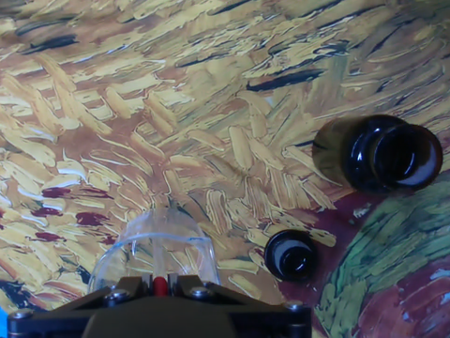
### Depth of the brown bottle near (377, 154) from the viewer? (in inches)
10.3

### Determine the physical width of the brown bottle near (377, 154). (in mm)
52

